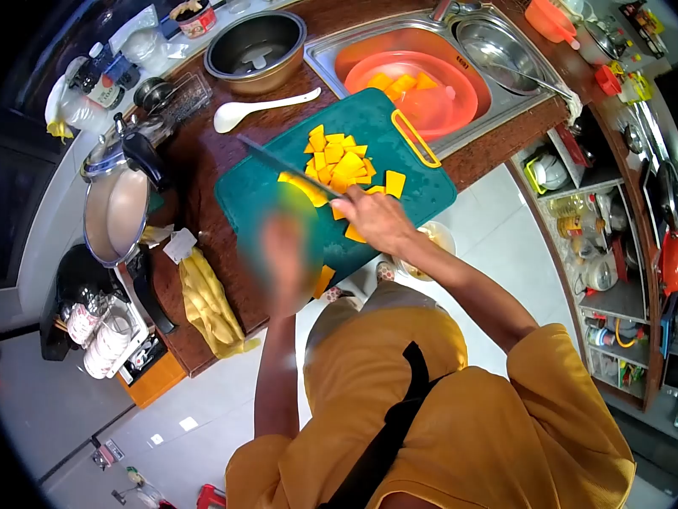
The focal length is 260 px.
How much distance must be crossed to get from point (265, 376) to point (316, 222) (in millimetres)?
267

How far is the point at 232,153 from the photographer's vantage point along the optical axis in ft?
1.541

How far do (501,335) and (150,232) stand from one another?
2.033 feet

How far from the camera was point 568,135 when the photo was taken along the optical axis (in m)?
0.835

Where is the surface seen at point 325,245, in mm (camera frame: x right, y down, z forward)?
(-24, -15, 459)

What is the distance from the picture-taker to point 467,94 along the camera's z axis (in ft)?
1.773

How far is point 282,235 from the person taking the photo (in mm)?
454

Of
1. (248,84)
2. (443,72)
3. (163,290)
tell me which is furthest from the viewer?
(443,72)

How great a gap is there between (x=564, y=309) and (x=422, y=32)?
2075 mm

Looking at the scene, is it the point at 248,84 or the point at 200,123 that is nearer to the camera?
the point at 248,84

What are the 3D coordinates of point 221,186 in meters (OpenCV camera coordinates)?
(-0.231, -0.132, 0.461)

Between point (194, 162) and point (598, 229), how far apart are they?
194.2 centimetres

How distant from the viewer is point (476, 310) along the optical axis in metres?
0.295

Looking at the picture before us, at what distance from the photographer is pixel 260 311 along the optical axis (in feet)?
1.528

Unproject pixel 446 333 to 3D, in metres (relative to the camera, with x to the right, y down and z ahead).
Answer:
(0.170, 0.126, 0.379)

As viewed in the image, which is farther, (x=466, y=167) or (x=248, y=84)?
(x=466, y=167)

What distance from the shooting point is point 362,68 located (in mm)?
572

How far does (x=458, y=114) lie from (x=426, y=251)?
0.538 m

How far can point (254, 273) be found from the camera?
46.5cm

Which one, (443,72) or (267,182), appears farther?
(443,72)

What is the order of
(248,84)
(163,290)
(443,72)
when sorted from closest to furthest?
(248,84), (163,290), (443,72)

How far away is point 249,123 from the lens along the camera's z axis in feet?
1.553

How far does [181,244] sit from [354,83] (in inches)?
22.85
